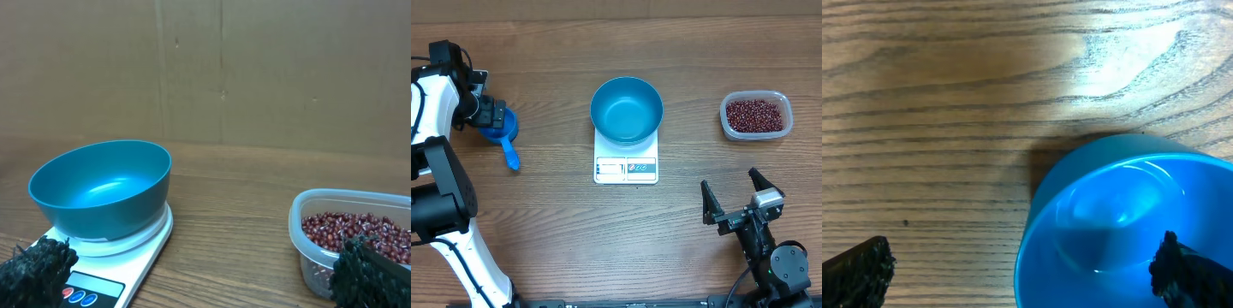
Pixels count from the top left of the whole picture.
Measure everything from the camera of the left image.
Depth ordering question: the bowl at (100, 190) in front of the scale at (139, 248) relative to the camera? no
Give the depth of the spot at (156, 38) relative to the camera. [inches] 23.7 in
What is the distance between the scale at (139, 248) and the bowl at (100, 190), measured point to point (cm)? 12.6 cm
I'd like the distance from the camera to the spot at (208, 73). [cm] 60.1 cm
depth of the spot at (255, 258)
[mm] 333 mm
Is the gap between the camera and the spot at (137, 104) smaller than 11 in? no
